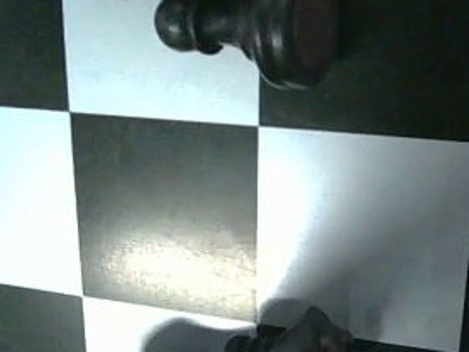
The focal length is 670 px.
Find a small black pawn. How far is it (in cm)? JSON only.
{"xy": [281, 24], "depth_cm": 7.9}
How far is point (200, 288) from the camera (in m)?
0.107
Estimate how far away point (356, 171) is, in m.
0.095
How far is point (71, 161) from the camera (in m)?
0.107
